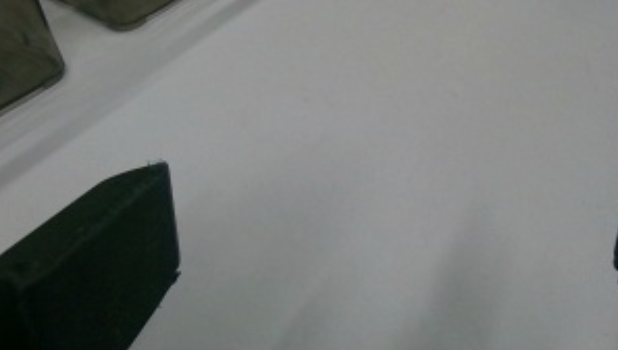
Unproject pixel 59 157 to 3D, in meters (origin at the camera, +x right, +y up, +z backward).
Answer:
(-0.092, 0.007, -0.177)

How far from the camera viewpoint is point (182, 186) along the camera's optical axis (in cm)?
17.0

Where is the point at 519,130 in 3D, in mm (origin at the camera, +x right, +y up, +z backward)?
(93, 20, -190)

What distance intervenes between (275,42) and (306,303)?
133 mm

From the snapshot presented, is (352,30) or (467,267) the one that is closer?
(467,267)

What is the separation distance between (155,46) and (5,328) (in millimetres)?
185

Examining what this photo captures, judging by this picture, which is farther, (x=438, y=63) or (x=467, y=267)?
(x=438, y=63)

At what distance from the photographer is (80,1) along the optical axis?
8.75 inches

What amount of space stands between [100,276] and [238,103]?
0.454 feet

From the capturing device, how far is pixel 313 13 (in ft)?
0.788

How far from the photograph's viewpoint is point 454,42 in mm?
228

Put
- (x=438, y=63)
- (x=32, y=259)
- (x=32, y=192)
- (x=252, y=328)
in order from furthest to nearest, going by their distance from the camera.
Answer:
(x=438, y=63) > (x=32, y=192) > (x=252, y=328) > (x=32, y=259)

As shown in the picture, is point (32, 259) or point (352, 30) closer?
point (32, 259)

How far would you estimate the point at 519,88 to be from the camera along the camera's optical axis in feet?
0.682

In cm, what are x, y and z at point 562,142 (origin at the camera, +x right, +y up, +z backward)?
(11.1, 1.4, -18.6)

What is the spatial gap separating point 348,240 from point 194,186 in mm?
60

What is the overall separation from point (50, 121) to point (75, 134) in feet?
0.043

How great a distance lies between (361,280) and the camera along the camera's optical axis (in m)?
0.148

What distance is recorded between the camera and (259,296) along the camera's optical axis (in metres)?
0.144

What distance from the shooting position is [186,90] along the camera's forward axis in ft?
0.658

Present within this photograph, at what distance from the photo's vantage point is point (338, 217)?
0.162 metres

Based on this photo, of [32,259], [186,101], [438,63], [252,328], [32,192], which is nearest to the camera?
[32,259]

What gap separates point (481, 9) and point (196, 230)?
201 millimetres
